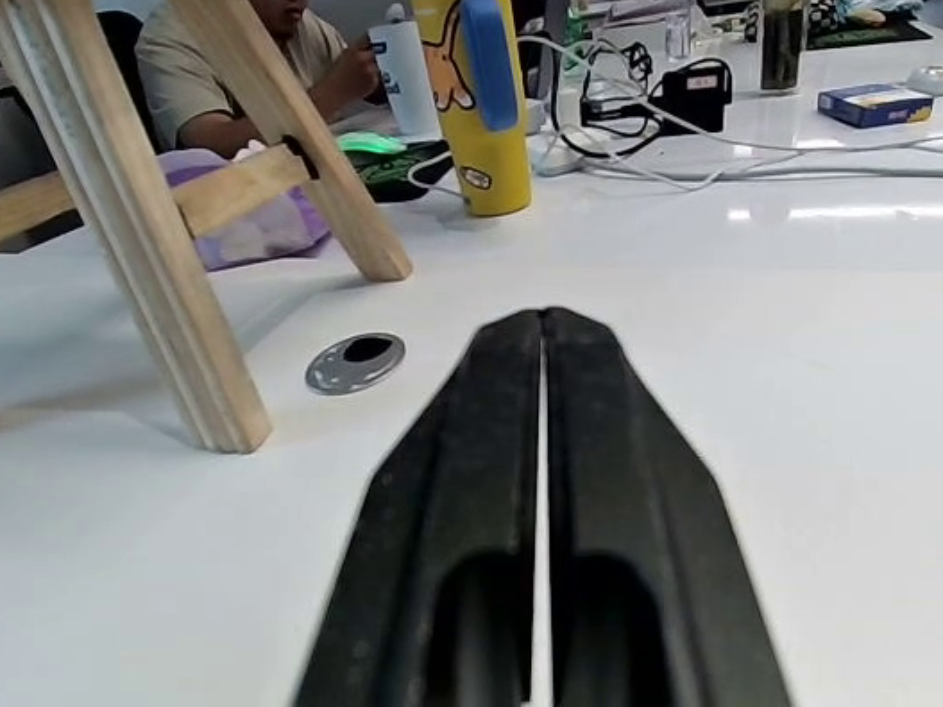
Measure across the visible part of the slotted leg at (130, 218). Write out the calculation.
True size ≈ 3.7 cm
Edge pixels: (97, 233), (172, 200)
Size in pixels = √((172 - 97)² + (233 - 200)²) = 82 px
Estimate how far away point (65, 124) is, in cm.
22.3
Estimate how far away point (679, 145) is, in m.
0.633
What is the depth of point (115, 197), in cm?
23.1
